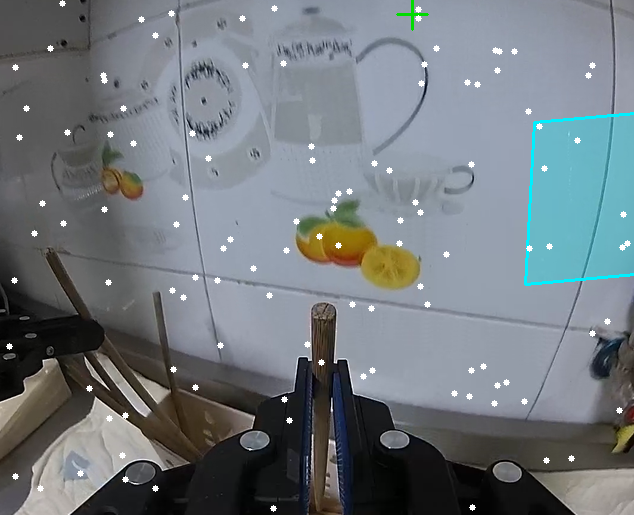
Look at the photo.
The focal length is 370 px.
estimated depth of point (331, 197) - 27.0 cm
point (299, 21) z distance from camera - 22.1 cm
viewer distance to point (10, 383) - 11.4 cm
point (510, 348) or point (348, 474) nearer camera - Point (348, 474)
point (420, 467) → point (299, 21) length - 26.5 cm
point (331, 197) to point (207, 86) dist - 13.6 cm
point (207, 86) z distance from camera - 26.3 cm
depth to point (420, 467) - 6.6 cm
